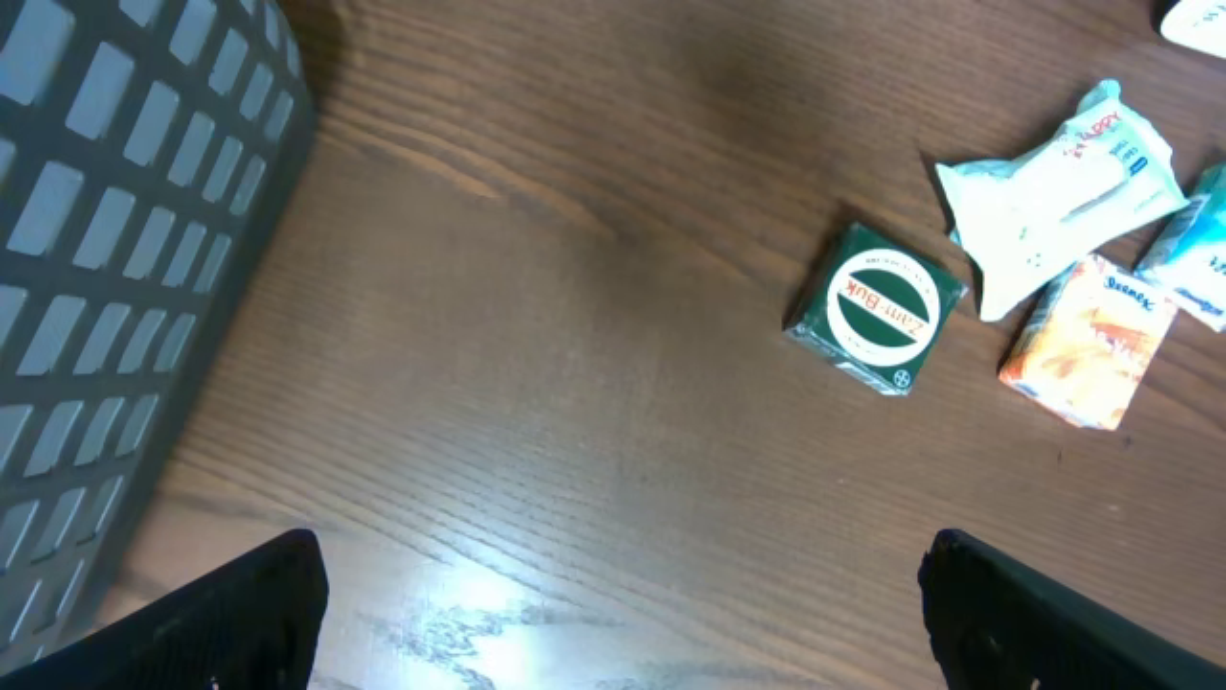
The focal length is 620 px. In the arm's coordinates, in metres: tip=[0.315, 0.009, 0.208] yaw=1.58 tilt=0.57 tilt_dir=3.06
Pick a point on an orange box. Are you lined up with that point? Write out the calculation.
Orange box: at (1089, 342)
Going straight down, the gripper lands at: (588, 460)
Offset right in the image ≈ 0.241 m
Offset up in the image ≈ 0.060 m
Image right, in the arm's axes = (cos(yaw), sin(yaw)) = (cos(1.58), sin(1.58)) = (-0.009, 1.000)
Image up, in the arm's axes = (-sin(yaw), cos(yaw)) = (-1.000, -0.009)
Move = offset right × image right + offset up × image up = 0.241 × (-0.009, 1.000) + 0.060 × (-1.000, -0.009) = (-0.062, 0.240) m
Target = tip + move = (0.315, 0.009) + (-0.062, 0.240) = (0.253, 0.249) m
Distance to move = √((-0.062)² + 0.240²) = 0.248 m
Lined up (within 0.02 m)? 0.248 ≥ 0.02, so no
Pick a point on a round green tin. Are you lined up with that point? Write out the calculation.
Round green tin: at (878, 309)
Going straight down, the gripper lands at: (588, 460)
Offset right in the image ≈ 0.137 m
Offset up in the image ≈ 0.074 m
Image right, in the arm's axes = (cos(yaw), sin(yaw)) = (cos(1.58), sin(1.58)) = (-0.009, 1.000)
Image up, in the arm's axes = (-sin(yaw), cos(yaw)) = (-1.000, -0.009)
Move = offset right × image right + offset up × image up = 0.137 × (-0.009, 1.000) + 0.074 × (-1.000, -0.009) = (-0.075, 0.136) m
Target = tip + move = (0.315, 0.009) + (-0.075, 0.136) = (0.240, 0.145) m
Distance to move = √((-0.075)² + 0.136²) = 0.155 m
Lined up (within 0.02 m)? 0.155 ≥ 0.02, so no
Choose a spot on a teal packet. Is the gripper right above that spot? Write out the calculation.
Teal packet: at (1050, 188)
Going straight down, the gripper lands at: (588, 460)
Offset right in the image ≈ 0.222 m
Offset up in the image ≈ 0.135 m
Image right, in the arm's axes = (cos(yaw), sin(yaw)) = (cos(1.58), sin(1.58)) = (-0.009, 1.000)
Image up, in the arm's axes = (-sin(yaw), cos(yaw)) = (-1.000, -0.009)
Move = offset right × image right + offset up × image up = 0.222 × (-0.009, 1.000) + 0.135 × (-1.000, -0.009) = (-0.137, 0.221) m
Target = tip + move = (0.315, 0.009) + (-0.137, 0.221) = (0.178, 0.230) m
Distance to move = √((-0.137)² + 0.221²) = 0.260 m
Lined up (within 0.02 m)? 0.260 ≥ 0.02, so no
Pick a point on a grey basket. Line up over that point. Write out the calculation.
Grey basket: at (115, 250)
Going straight down, the gripper lands at: (588, 460)
Offset right in the image ≈ -0.155 m
Offset up in the image ≈ 0.073 m
Image right, in the arm's axes = (cos(yaw), sin(yaw)) = (cos(1.58), sin(1.58)) = (-0.009, 1.000)
Image up, in the arm's axes = (-sin(yaw), cos(yaw)) = (-1.000, -0.009)
Move = offset right × image right + offset up × image up = -0.155 × (-0.009, 1.000) + 0.073 × (-1.000, -0.009) = (-0.072, -0.156) m
Target = tip + move = (0.315, 0.009) + (-0.072, -0.156) = (0.243, -0.147) m
Distance to move = √((-0.072)² + (-0.156)²) = 0.172 m
Lined up to begin with (within 0.02 m)? 0.172 ≥ 0.02, so no
